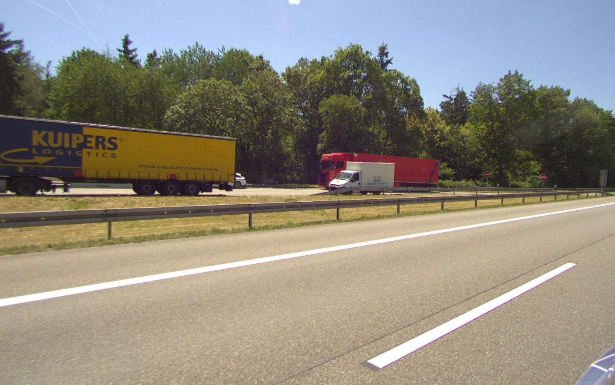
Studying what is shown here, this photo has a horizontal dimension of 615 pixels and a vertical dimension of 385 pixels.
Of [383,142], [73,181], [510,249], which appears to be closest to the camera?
[510,249]

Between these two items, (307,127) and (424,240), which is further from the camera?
(307,127)

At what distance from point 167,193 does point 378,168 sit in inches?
723

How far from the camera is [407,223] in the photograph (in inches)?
506

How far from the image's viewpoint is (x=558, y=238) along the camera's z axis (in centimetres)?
964

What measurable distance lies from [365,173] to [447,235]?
22354mm

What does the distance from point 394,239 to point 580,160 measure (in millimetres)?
86756

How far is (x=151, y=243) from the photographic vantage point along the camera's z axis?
8429mm

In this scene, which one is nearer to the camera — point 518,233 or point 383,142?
point 518,233

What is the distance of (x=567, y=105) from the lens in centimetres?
7617

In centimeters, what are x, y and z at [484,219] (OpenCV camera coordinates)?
(687, 100, 1431)

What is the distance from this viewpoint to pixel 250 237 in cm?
942

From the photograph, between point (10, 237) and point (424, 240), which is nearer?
point (424, 240)

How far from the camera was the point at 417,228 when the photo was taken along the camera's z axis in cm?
1127

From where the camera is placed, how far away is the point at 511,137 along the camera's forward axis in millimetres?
71155

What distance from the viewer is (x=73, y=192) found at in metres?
22.0

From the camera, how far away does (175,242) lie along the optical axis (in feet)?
28.5

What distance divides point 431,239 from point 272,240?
404cm

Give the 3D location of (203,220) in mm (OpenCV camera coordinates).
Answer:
(-4473, 1170, 15875)

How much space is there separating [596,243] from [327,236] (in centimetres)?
653

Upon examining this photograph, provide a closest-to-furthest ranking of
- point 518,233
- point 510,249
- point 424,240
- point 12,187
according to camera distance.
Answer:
point 510,249 < point 424,240 < point 518,233 < point 12,187

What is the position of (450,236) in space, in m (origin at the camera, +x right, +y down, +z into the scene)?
(3.78, 1.12, 9.76)

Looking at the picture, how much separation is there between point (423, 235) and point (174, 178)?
1782 cm
